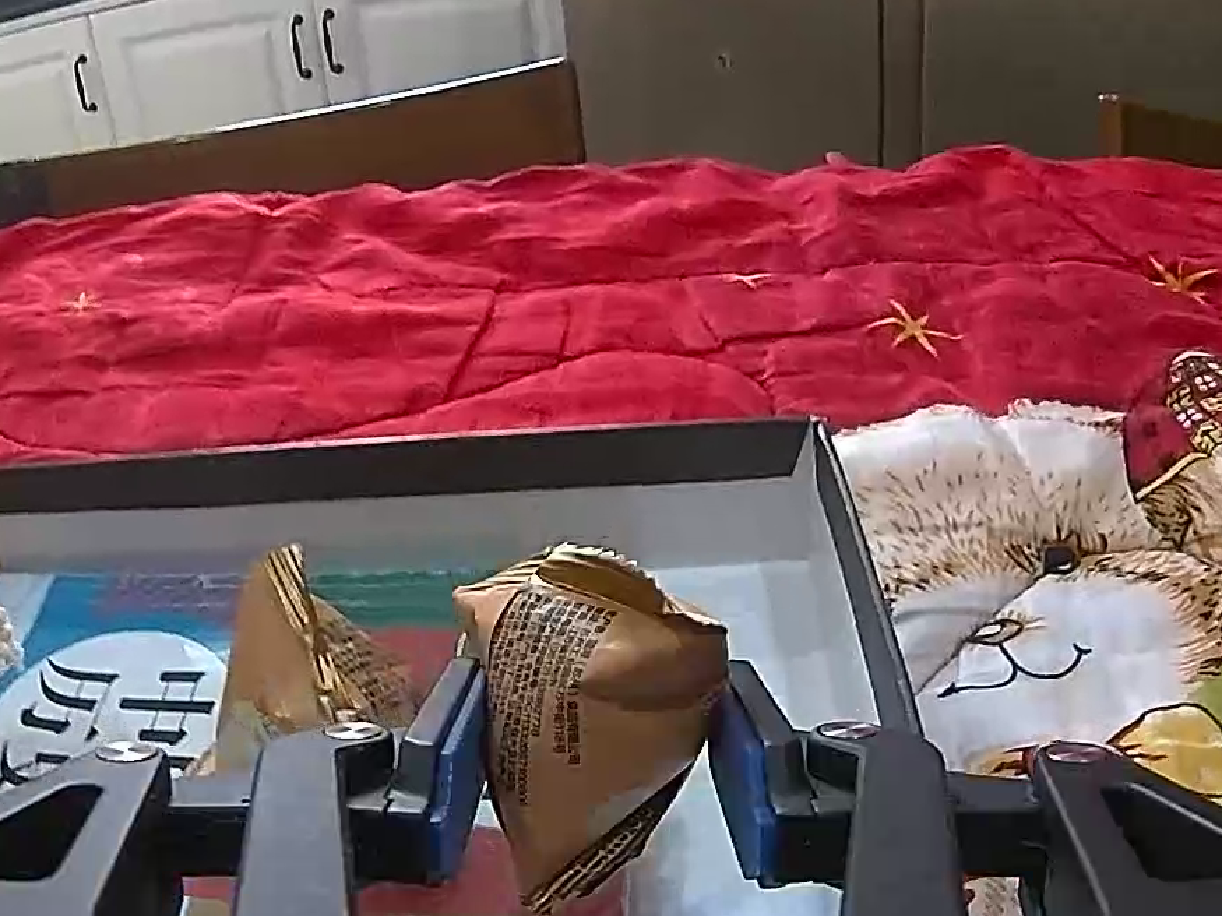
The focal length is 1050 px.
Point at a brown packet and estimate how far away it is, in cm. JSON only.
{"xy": [605, 677], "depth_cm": 12.6}
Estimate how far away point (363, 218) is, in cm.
46.6
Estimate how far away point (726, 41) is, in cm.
122.3
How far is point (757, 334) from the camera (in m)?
0.349
